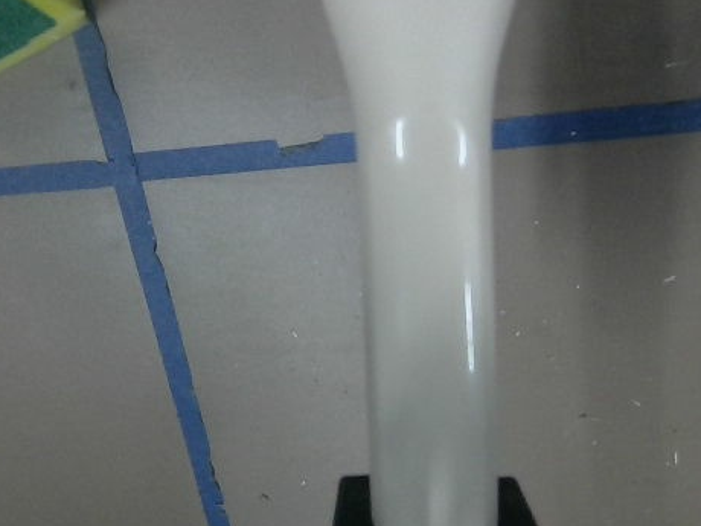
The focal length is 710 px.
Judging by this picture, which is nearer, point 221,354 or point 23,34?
point 23,34

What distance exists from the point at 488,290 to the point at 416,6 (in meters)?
0.046

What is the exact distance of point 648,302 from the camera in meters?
0.237

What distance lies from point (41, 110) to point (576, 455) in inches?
8.97

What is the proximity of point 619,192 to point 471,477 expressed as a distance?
0.446ft

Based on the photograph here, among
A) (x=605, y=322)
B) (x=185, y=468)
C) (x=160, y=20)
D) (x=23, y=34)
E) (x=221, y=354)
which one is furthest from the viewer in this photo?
(x=185, y=468)

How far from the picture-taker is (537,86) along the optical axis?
213 mm

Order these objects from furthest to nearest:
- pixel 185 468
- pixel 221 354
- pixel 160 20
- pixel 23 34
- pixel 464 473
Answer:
1. pixel 185 468
2. pixel 221 354
3. pixel 160 20
4. pixel 23 34
5. pixel 464 473

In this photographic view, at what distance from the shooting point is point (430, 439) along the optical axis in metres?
0.117

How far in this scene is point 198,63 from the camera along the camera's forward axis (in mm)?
225

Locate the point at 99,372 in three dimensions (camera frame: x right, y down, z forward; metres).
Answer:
(-0.098, 0.043, 0.281)

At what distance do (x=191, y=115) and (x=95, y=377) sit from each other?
0.117 m

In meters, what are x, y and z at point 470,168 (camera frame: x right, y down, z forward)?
(0.019, -0.015, 0.112)

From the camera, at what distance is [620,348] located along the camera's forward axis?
0.807 ft

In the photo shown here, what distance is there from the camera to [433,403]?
0.381 ft

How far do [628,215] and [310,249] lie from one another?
0.106 meters

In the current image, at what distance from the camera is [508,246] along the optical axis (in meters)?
0.236

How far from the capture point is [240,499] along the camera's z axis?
0.299 m

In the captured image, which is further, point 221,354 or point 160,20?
point 221,354

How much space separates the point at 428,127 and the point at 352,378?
0.558 ft

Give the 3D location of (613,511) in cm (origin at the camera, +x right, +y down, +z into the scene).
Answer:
(10.4, 9.8, 27.6)

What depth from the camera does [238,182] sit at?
0.785ft
